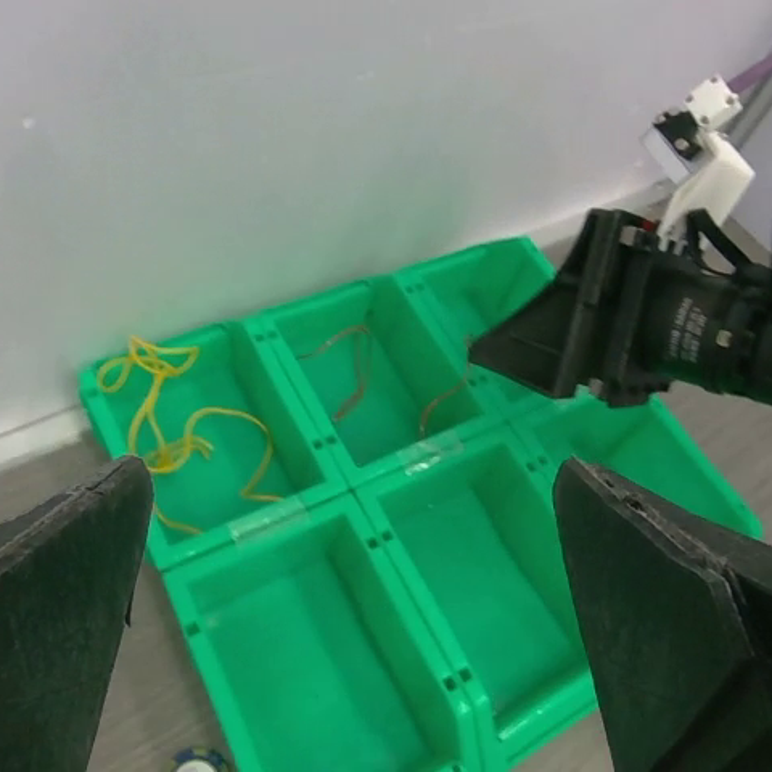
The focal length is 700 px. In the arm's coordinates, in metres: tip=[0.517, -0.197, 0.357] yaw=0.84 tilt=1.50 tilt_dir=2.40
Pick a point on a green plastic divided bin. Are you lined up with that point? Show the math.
Green plastic divided bin: pixel (327, 674)
Going straight down, the gripper lands at: (287, 738)
Offset right in the picture: about 0.023 m
Offset up in the picture: about 0.038 m
Picture right, in the arm's axes = (cos(yaw), sin(yaw)) = (cos(0.84), sin(0.84)) = (0.667, 0.745)
Picture up, in the arm's axes = (-sin(yaw), cos(yaw)) = (-0.745, 0.667)
Move = offset right * picture right + offset up * picture up = 0.023 * (0.667, 0.745) + 0.038 * (-0.745, 0.667) = (-0.013, 0.042) m
New position = tip + move = (0.517, -0.197) + (-0.013, 0.042) = (0.504, -0.155) m
Distance to move = sqrt((-0.013)^2 + 0.042^2) = 0.044 m
Lined up (within 0.02 m)? 0.044 >= 0.02, so no
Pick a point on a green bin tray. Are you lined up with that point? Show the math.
Green bin tray: pixel (634, 441)
Going straight down, the gripper lands at: (287, 738)
Offset right in the picture: about 0.249 m
Offset up in the picture: about 0.207 m
Picture right, in the arm's axes = (cos(yaw), sin(yaw)) = (cos(0.84), sin(0.84)) = (0.667, 0.745)
Picture up, in the arm's axes = (-sin(yaw), cos(yaw)) = (-0.745, 0.667)
Move = offset right * picture right + offset up * picture up = 0.249 * (0.667, 0.745) + 0.207 * (-0.745, 0.667) = (0.012, 0.324) m
New position = tip + move = (0.517, -0.197) + (0.012, 0.324) = (0.529, 0.127) m
Distance to move = sqrt(0.012^2 + 0.324^2) = 0.324 m
Lined up (within 0.02 m)? 0.324 >= 0.02, so no
